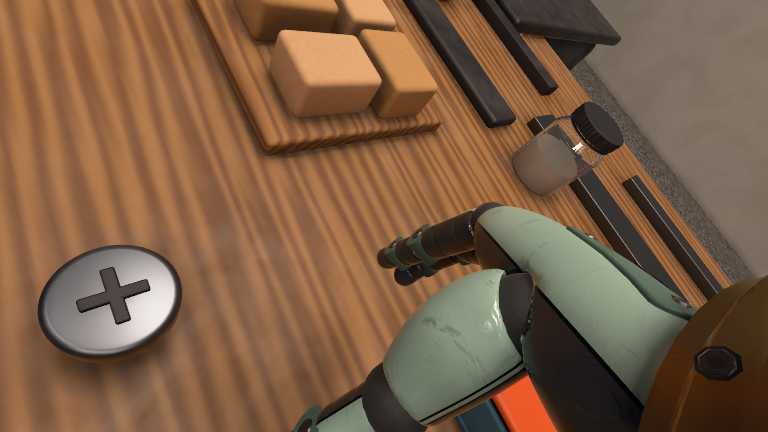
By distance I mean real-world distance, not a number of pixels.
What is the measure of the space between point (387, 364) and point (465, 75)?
488 mm

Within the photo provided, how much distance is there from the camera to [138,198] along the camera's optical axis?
0.776 feet

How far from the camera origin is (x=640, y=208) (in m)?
0.61

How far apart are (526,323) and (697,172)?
14.407 ft

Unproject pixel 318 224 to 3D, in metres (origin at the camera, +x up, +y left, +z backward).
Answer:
(-0.007, 0.054, -0.293)

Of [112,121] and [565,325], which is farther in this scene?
[112,121]

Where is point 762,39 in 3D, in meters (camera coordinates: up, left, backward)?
(1.411, -3.026, -2.819)

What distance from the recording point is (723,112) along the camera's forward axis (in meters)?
3.09

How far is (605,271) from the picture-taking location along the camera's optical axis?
0.07 m

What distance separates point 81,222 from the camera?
21.5 centimetres

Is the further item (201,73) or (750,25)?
(750,25)

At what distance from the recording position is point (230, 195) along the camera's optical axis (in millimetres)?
268

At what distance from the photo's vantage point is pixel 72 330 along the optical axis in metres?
0.16

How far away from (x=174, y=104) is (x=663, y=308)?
1.069ft

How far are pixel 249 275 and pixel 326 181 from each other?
11.0cm

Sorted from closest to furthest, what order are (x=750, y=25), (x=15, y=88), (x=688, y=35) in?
(x=15, y=88) → (x=750, y=25) → (x=688, y=35)

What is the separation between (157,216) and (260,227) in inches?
2.62

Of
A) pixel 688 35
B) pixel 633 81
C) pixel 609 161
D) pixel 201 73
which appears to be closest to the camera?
pixel 201 73

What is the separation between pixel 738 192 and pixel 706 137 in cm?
55.6

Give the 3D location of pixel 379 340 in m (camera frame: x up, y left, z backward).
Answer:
(-0.096, 0.003, -0.271)

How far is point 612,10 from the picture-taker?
3.50 m

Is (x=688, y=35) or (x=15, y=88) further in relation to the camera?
(x=688, y=35)

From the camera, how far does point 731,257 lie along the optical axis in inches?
123.31
